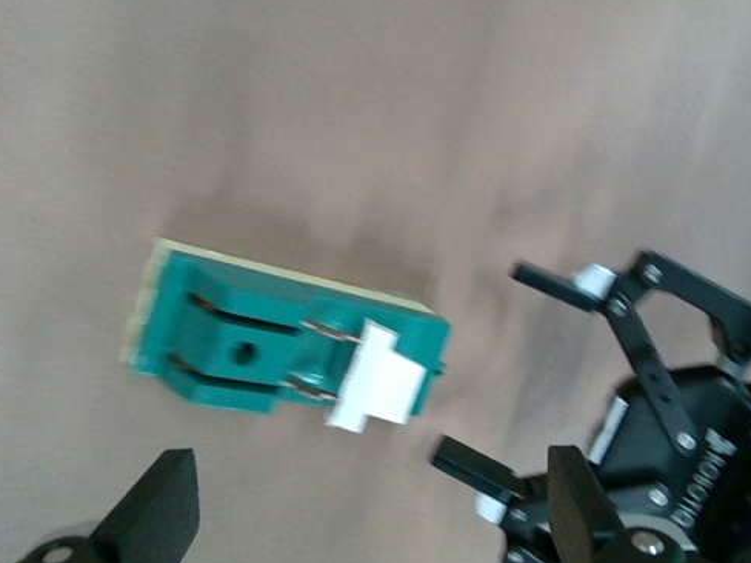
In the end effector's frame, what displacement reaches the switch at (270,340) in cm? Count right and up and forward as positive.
[-3.7, +2.2, +3.9]
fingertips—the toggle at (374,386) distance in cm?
7.7
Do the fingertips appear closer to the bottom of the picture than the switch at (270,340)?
yes
